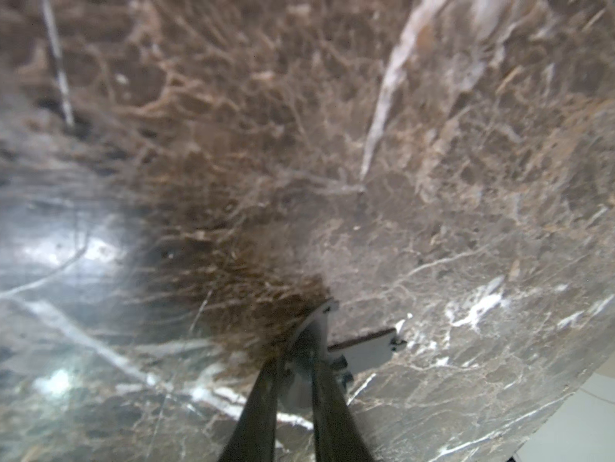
Input: How far into the scene is the receiver at column 364, row 347, counting from the camera?
Output: 0.105 m
Input: Would you say the spot at column 221, row 349 sits under 0.19 m away from the camera?
Output: Yes
Input: Is the spot at column 579, row 179 further away from the camera than the spot at column 509, row 401?
Output: No
Input: how far away is the spot at column 291, row 134 from the camera in this shot
Output: 0.060 m
Input: Depth reading at the spot at column 231, row 25?
Output: 0.047 m
Input: ok so the spot at column 247, row 420 and the spot at column 409, row 444, which one is further away from the camera in this shot
Output: The spot at column 409, row 444
Input: How far off is the spot at column 509, row 401 from the receiver at column 364, row 347?
Output: 0.178 m
